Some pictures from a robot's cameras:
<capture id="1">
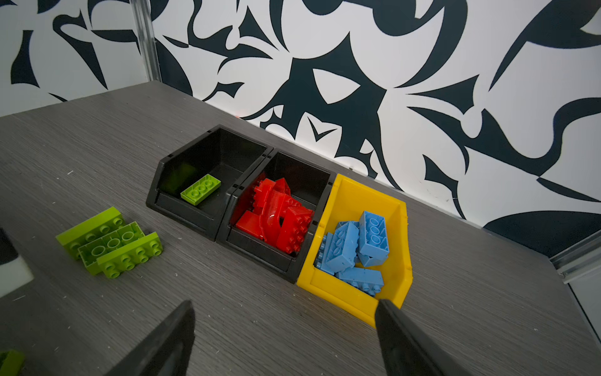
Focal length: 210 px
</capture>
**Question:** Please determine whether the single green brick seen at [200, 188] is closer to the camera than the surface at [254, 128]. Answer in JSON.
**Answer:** {"estimate": true}

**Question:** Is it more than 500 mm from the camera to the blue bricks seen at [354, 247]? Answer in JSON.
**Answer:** {"estimate": false}

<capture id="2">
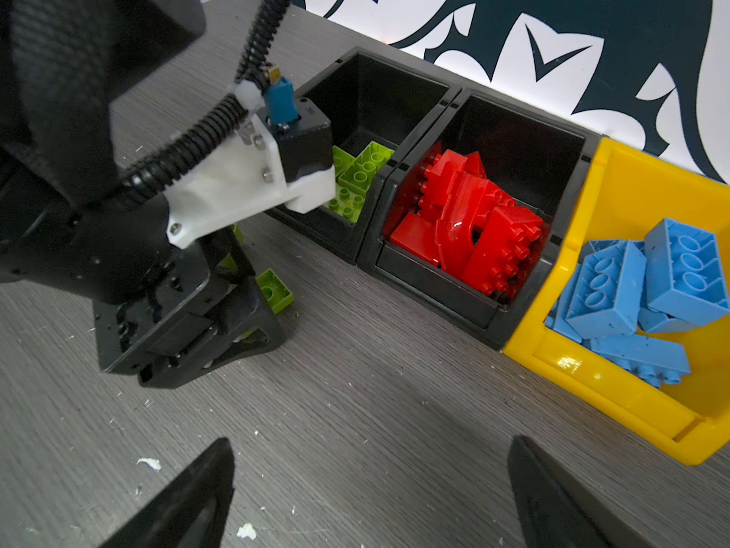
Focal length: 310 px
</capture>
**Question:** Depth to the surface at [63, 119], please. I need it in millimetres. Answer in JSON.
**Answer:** {"estimate_mm": 78}

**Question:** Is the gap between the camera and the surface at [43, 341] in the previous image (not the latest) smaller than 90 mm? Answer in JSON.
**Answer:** {"estimate": false}

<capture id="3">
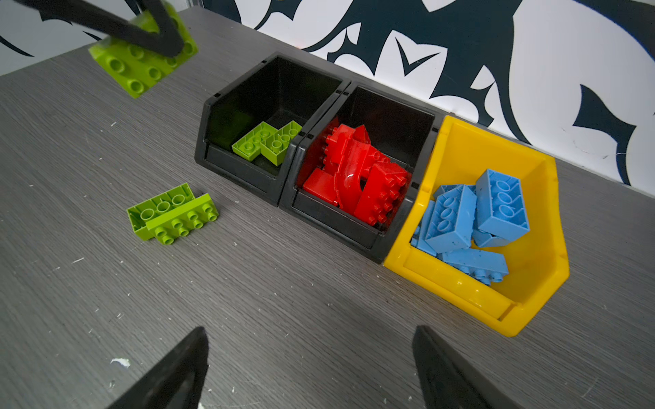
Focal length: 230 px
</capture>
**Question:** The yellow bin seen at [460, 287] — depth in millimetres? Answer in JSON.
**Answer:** {"estimate_mm": 198}

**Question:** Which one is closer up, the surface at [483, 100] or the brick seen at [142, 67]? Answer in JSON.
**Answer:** {"estimate": "brick seen at [142, 67]"}

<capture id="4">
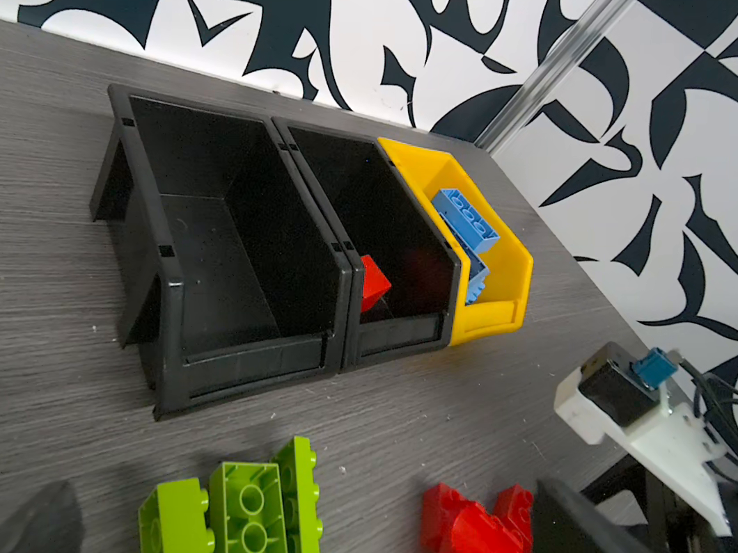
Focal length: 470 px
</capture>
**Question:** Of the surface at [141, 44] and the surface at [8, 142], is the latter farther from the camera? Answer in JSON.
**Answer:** {"estimate": false}

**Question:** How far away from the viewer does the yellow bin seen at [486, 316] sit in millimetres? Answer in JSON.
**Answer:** {"estimate_mm": 432}

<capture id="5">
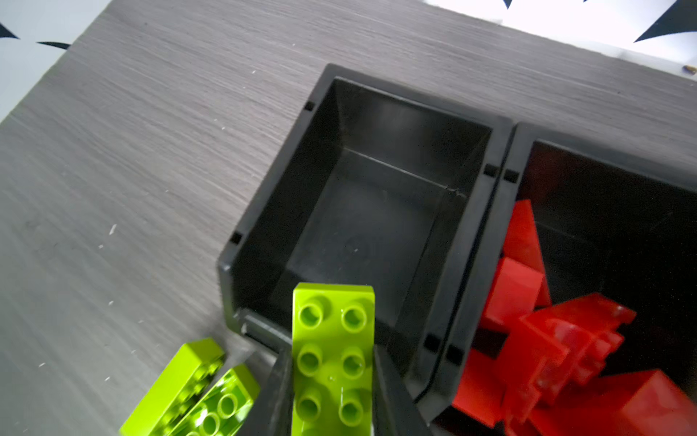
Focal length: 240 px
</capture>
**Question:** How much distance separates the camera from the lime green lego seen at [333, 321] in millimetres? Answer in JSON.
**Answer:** {"estimate_mm": 88}

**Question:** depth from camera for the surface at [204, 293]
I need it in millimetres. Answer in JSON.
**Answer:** {"estimate_mm": 217}

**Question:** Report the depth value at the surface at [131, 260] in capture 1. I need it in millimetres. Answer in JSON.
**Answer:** {"estimate_mm": 268}

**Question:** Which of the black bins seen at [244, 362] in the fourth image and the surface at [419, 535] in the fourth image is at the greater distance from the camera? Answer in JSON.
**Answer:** {"estimate": "surface at [419, 535] in the fourth image"}

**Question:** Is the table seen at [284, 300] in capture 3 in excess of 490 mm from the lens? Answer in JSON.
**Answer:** {"estimate": false}

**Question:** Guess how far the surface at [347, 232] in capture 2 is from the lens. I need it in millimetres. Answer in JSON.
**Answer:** {"estimate_mm": 240}

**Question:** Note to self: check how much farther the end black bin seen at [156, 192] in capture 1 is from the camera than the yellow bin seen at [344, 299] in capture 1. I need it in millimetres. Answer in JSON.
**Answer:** {"estimate_mm": 55}

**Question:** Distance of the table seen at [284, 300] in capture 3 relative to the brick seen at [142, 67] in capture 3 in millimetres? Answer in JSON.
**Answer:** {"estimate_mm": 207}

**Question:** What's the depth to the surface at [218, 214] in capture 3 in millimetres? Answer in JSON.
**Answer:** {"estimate_mm": 266}

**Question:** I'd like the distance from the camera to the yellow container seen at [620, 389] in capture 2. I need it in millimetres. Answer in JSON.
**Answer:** {"estimate_mm": 173}

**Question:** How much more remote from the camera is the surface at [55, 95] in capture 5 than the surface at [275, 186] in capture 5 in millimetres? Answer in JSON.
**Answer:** {"estimate_mm": 177}

